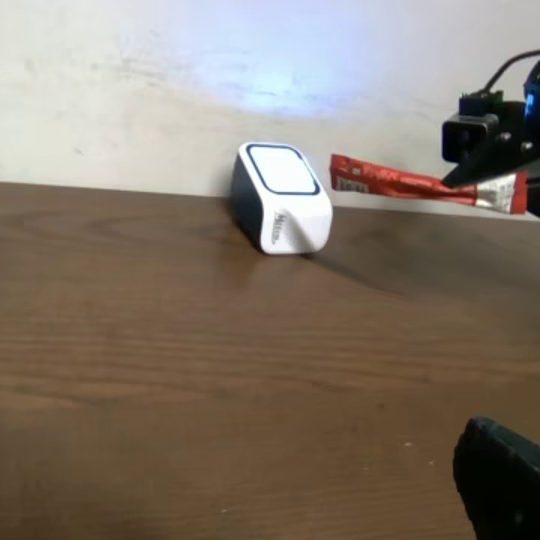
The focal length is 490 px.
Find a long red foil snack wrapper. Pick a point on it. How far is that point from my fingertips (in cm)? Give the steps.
Where the fingertips would meet: at (214, 443), depth ≈ 9.5 cm
Long red foil snack wrapper: at (497, 195), depth ≈ 36.1 cm
Ahead = object depth − fingertip depth = 36.1 − 9.5 = 26.6 cm
Right of the fingertips ≈ 20.8 cm
Down from the fingertips ≈ -9.0 cm
Distance = √(ahead² + right² + down²) = √(26.6² + 20.8² + (-9.0)²) = 34.9 cm
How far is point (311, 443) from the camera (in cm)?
32.2
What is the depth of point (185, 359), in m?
0.371
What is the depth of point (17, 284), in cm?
41.1
